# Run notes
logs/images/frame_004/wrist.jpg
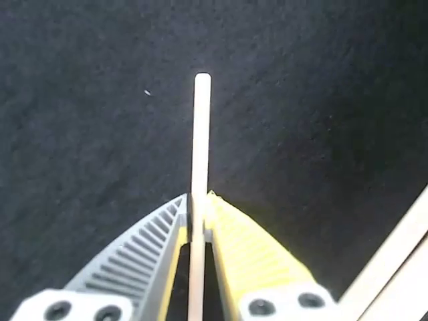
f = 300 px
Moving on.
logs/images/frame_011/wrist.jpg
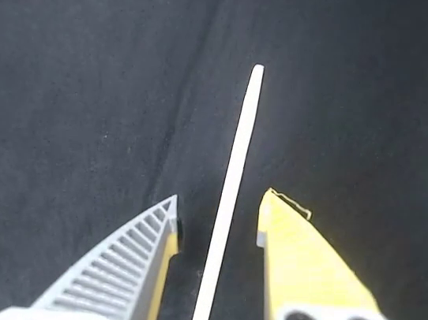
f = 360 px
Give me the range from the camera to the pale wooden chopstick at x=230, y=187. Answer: 15.0 cm
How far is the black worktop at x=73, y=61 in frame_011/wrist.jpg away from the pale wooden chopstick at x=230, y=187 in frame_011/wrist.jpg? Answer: 8.3 cm
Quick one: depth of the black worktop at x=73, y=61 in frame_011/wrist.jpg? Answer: 14.4 cm
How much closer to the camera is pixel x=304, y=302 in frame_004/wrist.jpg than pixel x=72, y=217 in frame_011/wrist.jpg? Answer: 6.6 cm
